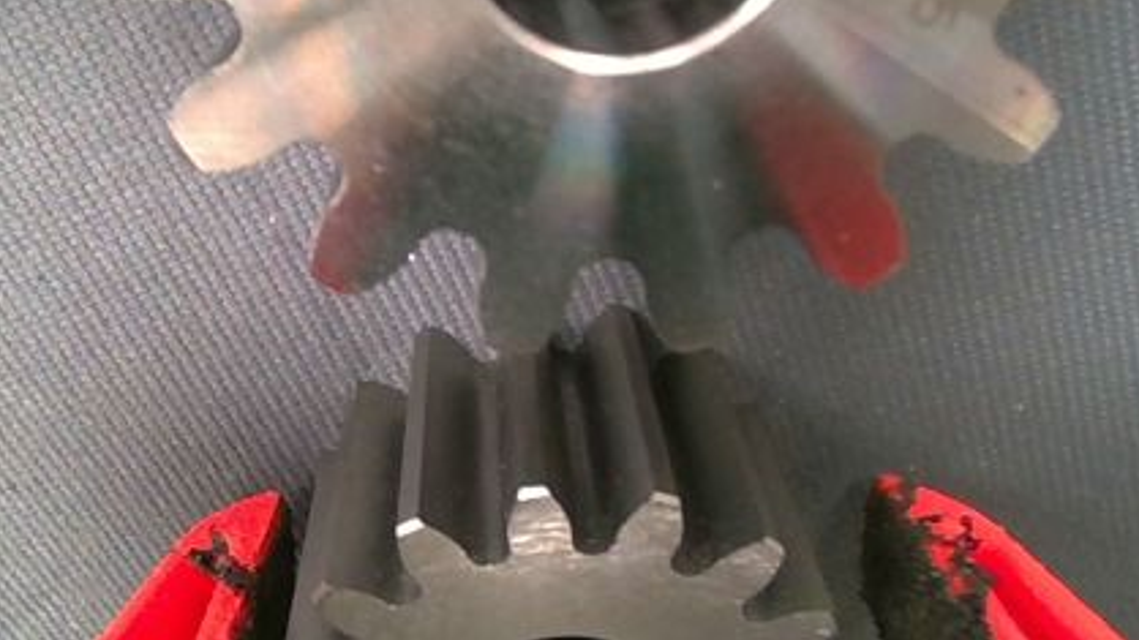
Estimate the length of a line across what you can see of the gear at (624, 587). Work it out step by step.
Real size ~ 3.9 cm
Endpoints: (290, 628), (815, 565)
Size in pixels = sqrt((815 - 290)**2 + (628 - 565)**2) = 529 px
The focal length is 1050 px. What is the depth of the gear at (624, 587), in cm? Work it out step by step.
Distance from the camera = focal length * real size / size in pixels = 1050 * 3.9 / 529 = 7.7 cm
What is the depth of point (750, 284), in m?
0.091
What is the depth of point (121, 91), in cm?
8.1
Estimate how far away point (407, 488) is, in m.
0.074
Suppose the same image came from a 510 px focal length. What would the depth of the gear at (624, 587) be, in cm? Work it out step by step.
Distance from the camera = focal length * real size / size in pixels = 510 * 3.9 / 529 = 3.8 cm
